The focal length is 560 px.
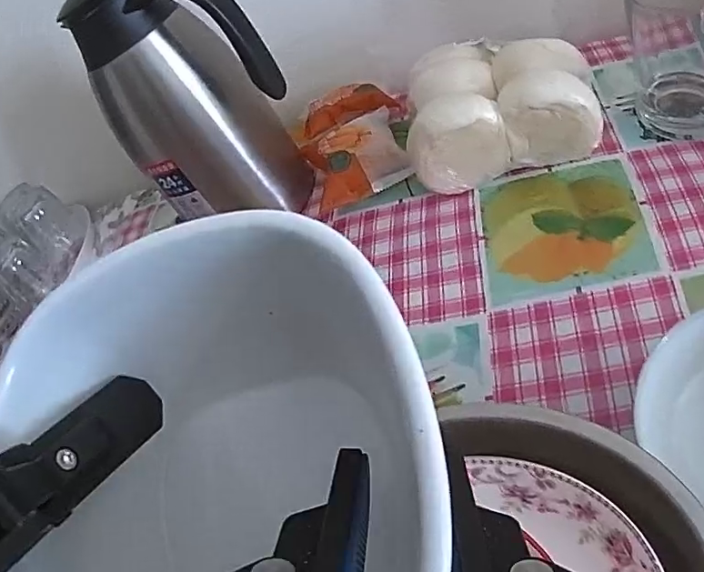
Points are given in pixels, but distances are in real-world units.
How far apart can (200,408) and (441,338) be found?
22.4 cm

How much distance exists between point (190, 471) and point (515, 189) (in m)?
0.330

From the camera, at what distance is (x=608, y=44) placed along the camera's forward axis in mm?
475

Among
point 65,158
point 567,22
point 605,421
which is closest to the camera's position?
point 605,421

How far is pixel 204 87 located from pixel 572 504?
385 millimetres

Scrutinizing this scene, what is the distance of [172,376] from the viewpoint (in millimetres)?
153

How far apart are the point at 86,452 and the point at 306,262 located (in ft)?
0.226

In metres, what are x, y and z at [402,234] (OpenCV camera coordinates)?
(0.038, -0.040, 0.427)

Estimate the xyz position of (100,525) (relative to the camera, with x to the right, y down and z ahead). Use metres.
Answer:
(-0.074, 0.068, 0.140)

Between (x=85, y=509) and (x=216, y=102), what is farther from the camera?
(x=216, y=102)

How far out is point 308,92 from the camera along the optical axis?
611 millimetres

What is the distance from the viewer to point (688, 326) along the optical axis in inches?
9.17

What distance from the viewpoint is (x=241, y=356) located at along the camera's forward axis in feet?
0.501

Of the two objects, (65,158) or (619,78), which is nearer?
(619,78)

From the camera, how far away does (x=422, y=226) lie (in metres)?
0.422

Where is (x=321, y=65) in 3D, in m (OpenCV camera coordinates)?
(-0.036, -0.243, 0.585)

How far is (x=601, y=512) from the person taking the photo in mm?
202

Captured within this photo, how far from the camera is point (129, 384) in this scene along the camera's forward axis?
0.476ft

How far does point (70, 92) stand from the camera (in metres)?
0.610

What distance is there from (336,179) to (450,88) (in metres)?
0.119

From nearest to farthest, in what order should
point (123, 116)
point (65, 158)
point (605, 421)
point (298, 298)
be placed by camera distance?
1. point (298, 298)
2. point (605, 421)
3. point (123, 116)
4. point (65, 158)

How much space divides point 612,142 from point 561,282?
0.146m

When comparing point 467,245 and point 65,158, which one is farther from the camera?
point 65,158
